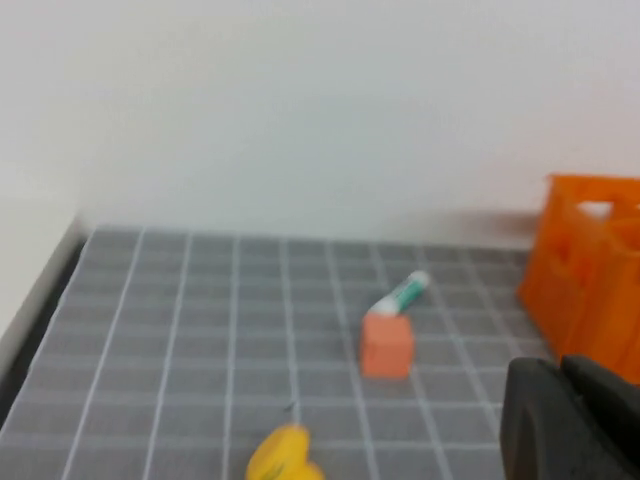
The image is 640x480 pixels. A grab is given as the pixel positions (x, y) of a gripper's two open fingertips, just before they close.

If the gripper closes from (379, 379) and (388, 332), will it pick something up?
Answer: Yes

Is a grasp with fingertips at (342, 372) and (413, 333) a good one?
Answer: Yes

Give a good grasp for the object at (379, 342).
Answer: [[348, 352], [419, 356]]

